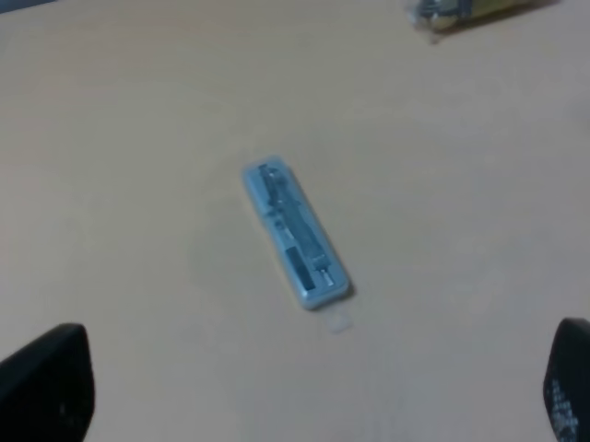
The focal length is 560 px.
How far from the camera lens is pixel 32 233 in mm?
434

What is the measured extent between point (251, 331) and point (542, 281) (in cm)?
19.9

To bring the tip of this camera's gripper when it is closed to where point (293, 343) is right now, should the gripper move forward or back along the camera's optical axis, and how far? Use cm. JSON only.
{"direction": "forward", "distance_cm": 24.8}

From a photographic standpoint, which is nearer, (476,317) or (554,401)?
(554,401)

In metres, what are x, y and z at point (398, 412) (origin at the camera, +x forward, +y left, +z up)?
(0.344, -0.060, -0.115)

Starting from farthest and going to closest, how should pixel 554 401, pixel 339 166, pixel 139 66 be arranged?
pixel 139 66 → pixel 339 166 → pixel 554 401

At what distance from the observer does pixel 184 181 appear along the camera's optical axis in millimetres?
447

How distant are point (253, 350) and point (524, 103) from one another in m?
0.294

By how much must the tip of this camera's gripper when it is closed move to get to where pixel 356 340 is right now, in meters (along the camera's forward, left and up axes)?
(0.246, -0.034, -0.046)

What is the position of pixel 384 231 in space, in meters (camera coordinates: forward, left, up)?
(0.410, -0.062, -0.005)

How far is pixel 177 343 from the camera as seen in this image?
0.378 meters

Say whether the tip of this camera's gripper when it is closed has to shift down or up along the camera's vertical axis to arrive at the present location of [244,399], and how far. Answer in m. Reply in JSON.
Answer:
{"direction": "down", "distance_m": 0.080}

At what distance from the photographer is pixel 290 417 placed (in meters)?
0.348

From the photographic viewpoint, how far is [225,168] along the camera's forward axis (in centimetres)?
45.1

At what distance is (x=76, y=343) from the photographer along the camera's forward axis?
114 millimetres

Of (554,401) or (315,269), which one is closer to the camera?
(554,401)

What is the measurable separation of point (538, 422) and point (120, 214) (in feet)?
1.065

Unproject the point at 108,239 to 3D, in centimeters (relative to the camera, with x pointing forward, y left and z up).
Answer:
(42.5, 14.5, -1.1)

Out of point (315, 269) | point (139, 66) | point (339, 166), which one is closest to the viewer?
point (315, 269)

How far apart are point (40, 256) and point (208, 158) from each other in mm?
147

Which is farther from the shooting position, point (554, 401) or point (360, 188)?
point (360, 188)

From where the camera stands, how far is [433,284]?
0.385m

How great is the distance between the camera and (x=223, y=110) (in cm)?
48.3

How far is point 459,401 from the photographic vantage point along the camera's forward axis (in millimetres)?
344

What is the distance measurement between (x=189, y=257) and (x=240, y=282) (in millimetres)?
45

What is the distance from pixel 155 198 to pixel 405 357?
0.739ft

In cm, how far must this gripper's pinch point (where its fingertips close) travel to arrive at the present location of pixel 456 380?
25.5
